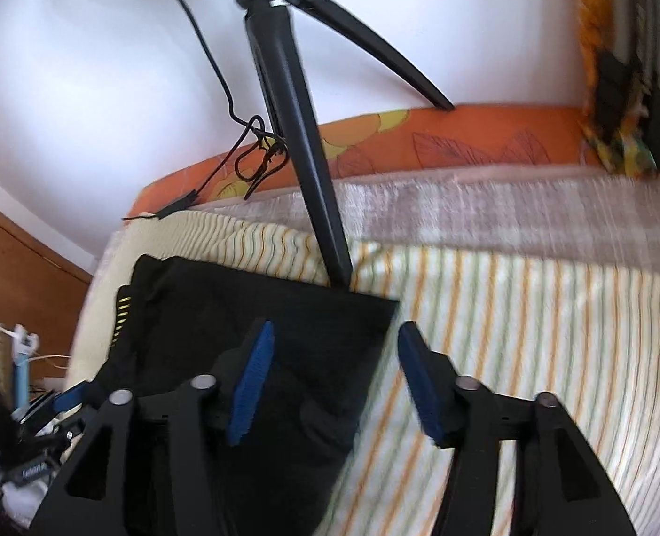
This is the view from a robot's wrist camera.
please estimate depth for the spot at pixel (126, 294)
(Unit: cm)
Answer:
About 22.3 centimeters.
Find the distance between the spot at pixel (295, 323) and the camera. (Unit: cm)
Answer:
About 15.1 centimeters.
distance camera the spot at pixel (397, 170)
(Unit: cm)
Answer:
About 18.9 centimeters.
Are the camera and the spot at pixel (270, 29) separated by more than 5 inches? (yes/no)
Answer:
No.
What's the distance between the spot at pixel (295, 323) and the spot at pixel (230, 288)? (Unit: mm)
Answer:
About 59 millimeters.
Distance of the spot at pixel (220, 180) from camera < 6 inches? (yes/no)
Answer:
No.
